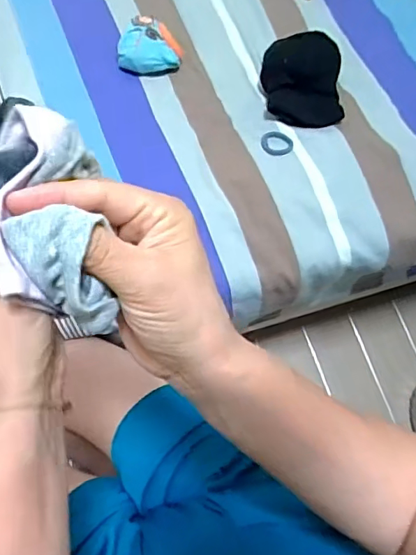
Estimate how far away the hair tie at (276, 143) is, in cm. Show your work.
Edge pixels: (260, 143), (293, 143)
True size ≈ 4.3 cm
Apparent size = 293 − 260 = 33 px
Focal length ≈ 500 px
Distance = focal length × true size ÷ apparent size = 500 × 4.3 ÷ 33 = 65.2 cm
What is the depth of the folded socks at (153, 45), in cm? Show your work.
Edge pixels: (116, 50), (182, 50)
True size ≈ 9.0 cm
Apparent size = 182 − 116 = 66 px
Distance = focal length × true size ÷ apparent size = 500 × 9.0 ÷ 66 = 68.2 cm
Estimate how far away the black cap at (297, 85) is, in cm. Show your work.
Edge pixels: (301, 32), (302, 128)
True size ≈ 13.1 cm
Apparent size = √((302 − 301)² + (128 − 32)²) = 96 px
Distance = focal length × true size ÷ apparent size = 500 × 13.1 ÷ 96 = 68.2 cm
